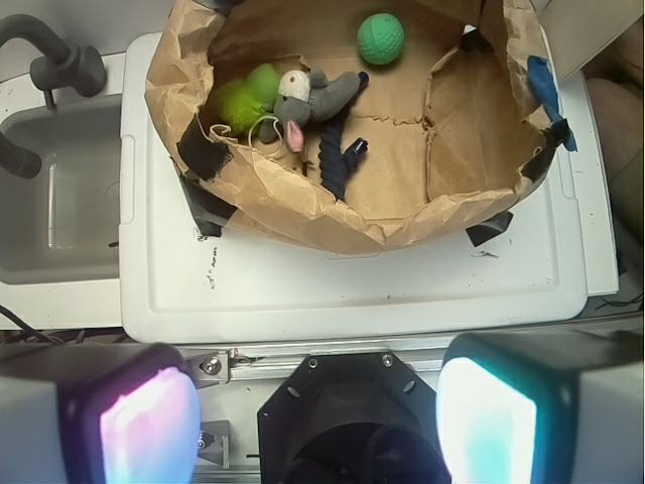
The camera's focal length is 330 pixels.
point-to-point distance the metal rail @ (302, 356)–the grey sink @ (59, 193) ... 31.4 centimetres.
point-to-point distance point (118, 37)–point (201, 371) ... 33.2 centimetres.
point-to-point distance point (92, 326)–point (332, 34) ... 34.9 centimetres.
